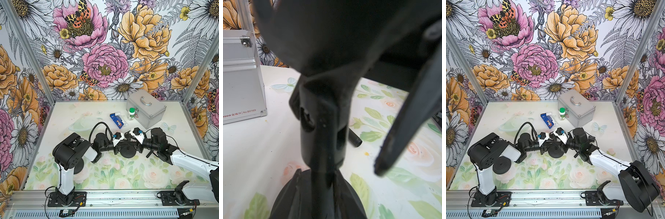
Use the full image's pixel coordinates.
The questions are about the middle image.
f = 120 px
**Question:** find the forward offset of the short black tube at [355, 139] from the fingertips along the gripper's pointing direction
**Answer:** 12.5cm

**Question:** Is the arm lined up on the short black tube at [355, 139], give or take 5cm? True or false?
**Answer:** false

